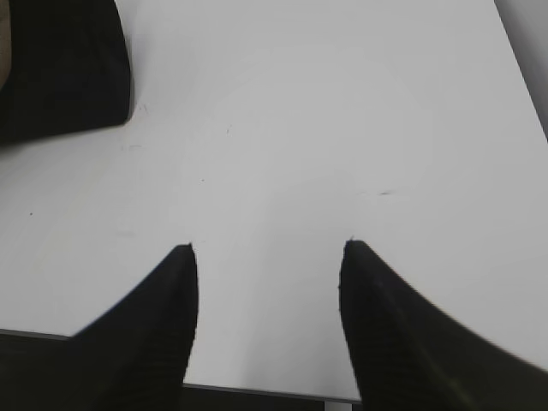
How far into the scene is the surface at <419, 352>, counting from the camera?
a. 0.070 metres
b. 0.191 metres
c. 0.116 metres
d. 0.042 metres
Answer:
a
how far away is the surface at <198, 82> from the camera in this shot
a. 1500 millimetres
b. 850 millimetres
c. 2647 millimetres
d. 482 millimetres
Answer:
d
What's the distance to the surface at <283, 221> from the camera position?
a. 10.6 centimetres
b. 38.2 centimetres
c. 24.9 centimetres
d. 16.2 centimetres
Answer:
b
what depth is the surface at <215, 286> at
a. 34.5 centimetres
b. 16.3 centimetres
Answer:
a
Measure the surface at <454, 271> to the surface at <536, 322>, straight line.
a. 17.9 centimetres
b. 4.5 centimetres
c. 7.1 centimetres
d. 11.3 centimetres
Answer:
c
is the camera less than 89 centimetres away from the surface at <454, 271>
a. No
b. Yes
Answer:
b
